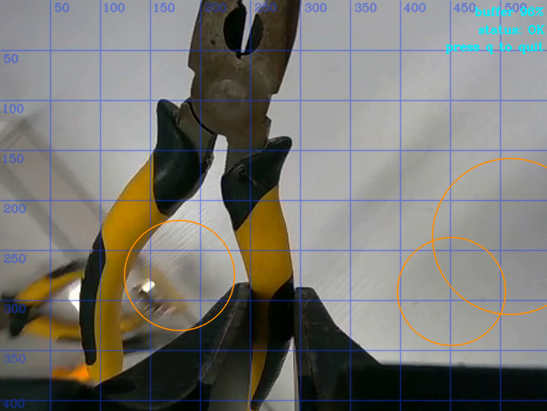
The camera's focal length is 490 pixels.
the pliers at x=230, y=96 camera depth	0.109 metres
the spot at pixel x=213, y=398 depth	0.075 metres
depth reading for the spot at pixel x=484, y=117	0.304 metres
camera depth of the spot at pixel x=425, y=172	0.310 metres
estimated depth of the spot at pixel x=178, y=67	0.330 metres
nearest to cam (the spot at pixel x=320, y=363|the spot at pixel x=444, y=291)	The spot at pixel x=320, y=363
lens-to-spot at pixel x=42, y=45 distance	0.344 metres
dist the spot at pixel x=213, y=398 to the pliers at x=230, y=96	0.064 metres
